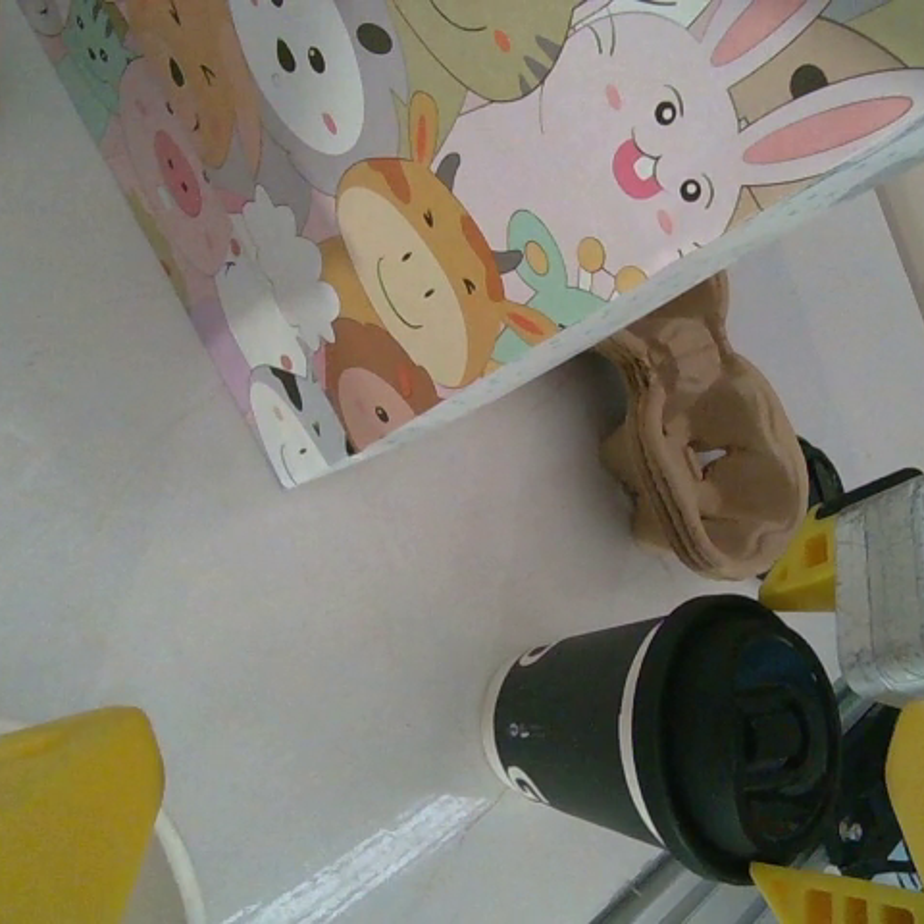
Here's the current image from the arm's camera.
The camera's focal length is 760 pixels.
1. Is the cup neither right of the centre nor in the exact middle of the photo?
[A] no
[B] yes
[A]
2. Which way, right or left, should you tell someone standing behind the camera and facing the same way to turn so the cup is straight ahead?
[A] left
[B] right
[B]
